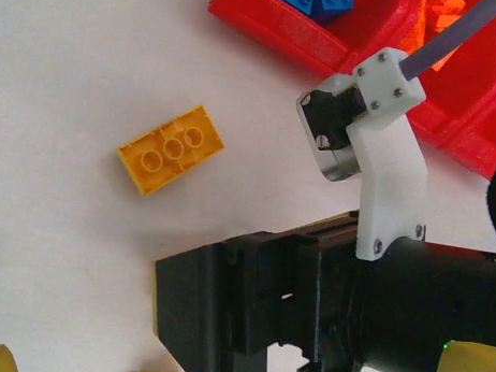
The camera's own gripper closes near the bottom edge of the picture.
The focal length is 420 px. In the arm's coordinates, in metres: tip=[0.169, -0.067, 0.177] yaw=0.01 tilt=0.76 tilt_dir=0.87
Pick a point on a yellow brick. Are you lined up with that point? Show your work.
Yellow brick: at (170, 149)
Where the gripper would land if it went straight down: (70, 298)
Gap right in the picture ≈ 0.051 m
Gap up in the picture ≈ 0.085 m
Picture right, in the arm's axes = (cos(yaw), sin(yaw)) = (cos(0.01), sin(0.01)) = (1.000, 0.010)
Picture up, in the arm's axes = (-sin(yaw), cos(yaw)) = (-0.010, 1.000)
Move = gap right × picture right + gap up × picture up = 0.051 × (1.000, 0.010) + 0.085 × (-0.010, 1.000) = (0.050, 0.086) m
New position = tip + move = (0.169, -0.067) + (0.050, 0.086) = (0.219, 0.019) m
Distance to move = √(0.050² + 0.086²) = 0.099 m
Lined up (within 0.02 m)? 0.099 ≥ 0.02, so no
